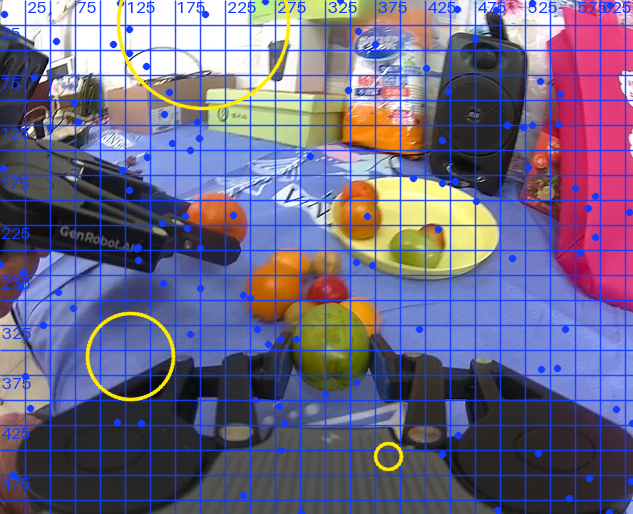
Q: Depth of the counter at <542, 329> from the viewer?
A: about 22.2 cm
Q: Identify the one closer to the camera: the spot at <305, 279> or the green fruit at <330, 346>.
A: the green fruit at <330, 346>
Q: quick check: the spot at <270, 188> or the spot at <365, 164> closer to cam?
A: the spot at <270, 188>
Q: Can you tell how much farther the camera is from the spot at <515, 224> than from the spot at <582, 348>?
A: about 14.8 cm
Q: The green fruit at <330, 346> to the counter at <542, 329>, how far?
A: about 21.9 cm
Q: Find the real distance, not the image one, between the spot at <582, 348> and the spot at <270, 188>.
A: about 38.8 cm
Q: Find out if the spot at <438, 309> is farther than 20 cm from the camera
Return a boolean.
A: true
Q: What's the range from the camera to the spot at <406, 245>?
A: about 26.9 cm
